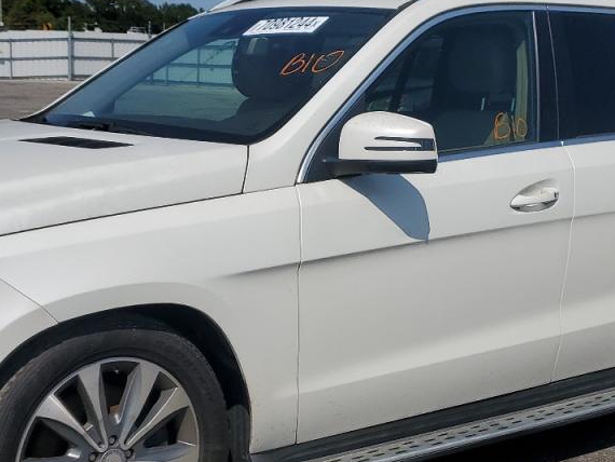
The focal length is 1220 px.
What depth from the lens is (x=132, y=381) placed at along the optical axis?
133 inches

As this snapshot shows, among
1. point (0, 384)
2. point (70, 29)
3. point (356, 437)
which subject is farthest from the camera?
point (70, 29)

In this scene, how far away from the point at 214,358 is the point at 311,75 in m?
1.01

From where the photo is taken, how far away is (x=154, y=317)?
3.45 metres

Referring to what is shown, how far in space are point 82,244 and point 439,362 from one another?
4.46ft

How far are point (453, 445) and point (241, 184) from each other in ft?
4.04

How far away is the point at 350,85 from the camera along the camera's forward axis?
3.90 m

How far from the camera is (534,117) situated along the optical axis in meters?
4.40

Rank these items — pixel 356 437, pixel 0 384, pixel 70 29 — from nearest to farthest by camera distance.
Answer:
pixel 0 384 < pixel 356 437 < pixel 70 29

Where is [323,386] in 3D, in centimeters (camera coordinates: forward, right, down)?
(377, 5, 48)

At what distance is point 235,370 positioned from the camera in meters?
3.61

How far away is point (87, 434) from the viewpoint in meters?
3.30

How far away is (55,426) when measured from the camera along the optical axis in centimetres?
324

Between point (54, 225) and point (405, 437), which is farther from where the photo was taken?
point (405, 437)

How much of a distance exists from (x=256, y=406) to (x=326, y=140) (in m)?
0.84

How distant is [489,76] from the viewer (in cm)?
435

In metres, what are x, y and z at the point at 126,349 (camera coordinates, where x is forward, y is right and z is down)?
(3.32, -0.50, 0.32)

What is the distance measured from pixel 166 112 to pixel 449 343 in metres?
1.26

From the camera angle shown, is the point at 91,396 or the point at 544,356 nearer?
the point at 91,396

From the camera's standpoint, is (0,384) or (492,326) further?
(492,326)

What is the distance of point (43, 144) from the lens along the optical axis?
392 centimetres

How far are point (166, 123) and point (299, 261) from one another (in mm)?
825

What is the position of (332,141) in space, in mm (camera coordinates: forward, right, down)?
(3789, 77, -271)
